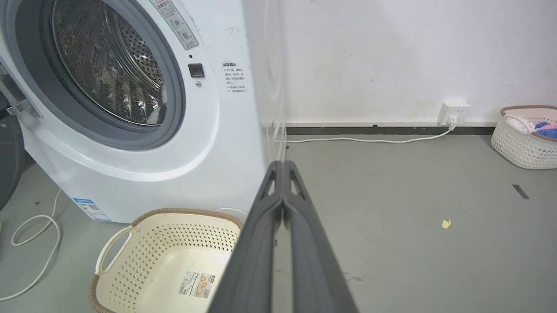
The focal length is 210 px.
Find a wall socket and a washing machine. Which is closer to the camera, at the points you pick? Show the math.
Wall socket: pixel (457, 109), depth ≈ 82.0 cm
Washing machine: pixel (130, 151), depth ≈ 48.2 cm
Comparison: 48.2 < 82.0
Answer: washing machine
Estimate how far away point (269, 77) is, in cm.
45.7
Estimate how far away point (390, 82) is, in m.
0.815
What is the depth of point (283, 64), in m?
0.779
